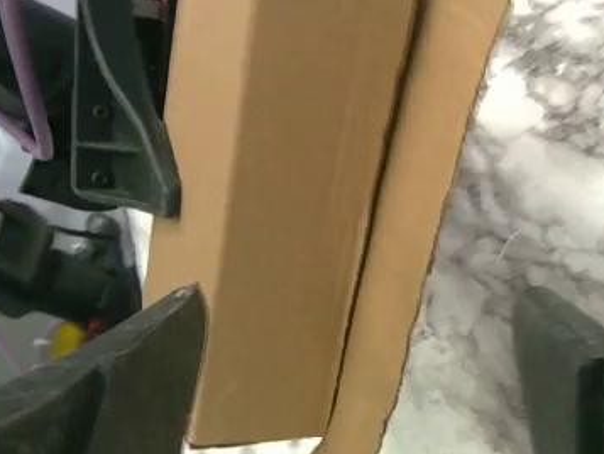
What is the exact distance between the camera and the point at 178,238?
0.879ft

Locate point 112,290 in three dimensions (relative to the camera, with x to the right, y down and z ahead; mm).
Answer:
(-181, 61, 673)

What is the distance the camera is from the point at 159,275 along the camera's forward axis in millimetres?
291

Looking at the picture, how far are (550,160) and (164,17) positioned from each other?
0.228 metres

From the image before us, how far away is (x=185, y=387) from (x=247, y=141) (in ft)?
0.283

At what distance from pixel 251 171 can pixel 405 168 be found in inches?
1.86

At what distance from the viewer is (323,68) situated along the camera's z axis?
0.200 meters

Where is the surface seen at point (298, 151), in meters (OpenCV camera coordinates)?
(-0.001, -0.023, 0.209)

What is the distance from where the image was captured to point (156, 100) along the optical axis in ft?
1.058

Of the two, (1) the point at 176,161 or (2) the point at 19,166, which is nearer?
(1) the point at 176,161

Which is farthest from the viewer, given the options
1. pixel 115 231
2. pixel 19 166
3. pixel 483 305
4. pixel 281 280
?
pixel 115 231

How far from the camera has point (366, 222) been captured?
0.223m

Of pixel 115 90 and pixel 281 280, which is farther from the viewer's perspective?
pixel 115 90

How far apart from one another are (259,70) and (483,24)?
0.215 ft

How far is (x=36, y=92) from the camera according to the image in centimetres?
37.4

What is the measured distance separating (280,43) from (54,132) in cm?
25.4

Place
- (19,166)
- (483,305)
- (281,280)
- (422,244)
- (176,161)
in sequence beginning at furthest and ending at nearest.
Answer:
(19,166), (483,305), (176,161), (281,280), (422,244)

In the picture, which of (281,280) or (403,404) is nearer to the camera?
(281,280)

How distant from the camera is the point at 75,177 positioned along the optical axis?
0.317 meters

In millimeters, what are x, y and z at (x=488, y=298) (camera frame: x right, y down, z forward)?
(108, 42, 377)

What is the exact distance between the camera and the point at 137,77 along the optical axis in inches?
11.56

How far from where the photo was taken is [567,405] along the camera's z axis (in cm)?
10.5
